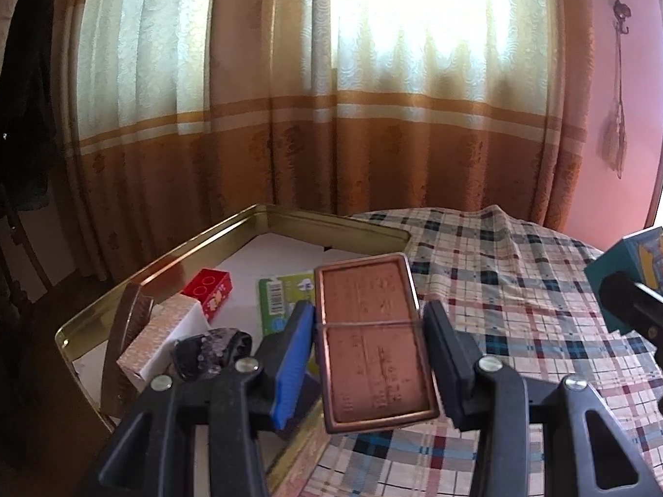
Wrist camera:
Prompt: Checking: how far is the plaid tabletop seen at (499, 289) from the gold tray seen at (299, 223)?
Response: Roughly 9.5 in.

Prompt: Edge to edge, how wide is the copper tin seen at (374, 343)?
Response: I'd put it at 1.6 in.

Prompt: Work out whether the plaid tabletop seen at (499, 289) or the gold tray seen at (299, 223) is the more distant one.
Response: Looks like the gold tray.

